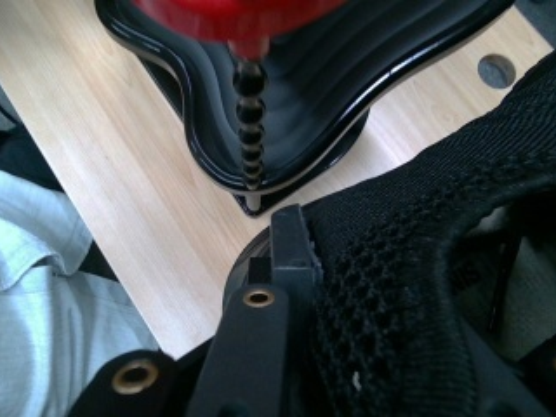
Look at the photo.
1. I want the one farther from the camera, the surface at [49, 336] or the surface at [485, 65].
The surface at [485, 65].
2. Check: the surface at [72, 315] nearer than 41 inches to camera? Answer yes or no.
Yes.
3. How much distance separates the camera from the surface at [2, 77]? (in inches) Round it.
Approximately 17 inches.
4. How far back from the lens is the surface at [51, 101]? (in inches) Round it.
Approximately 17 inches.
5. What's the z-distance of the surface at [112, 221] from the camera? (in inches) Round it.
Approximately 16 inches.
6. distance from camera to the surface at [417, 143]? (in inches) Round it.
Approximately 18 inches.
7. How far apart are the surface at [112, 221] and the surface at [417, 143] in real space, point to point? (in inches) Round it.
Approximately 14 inches.
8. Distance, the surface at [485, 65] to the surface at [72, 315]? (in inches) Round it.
Approximately 23 inches.
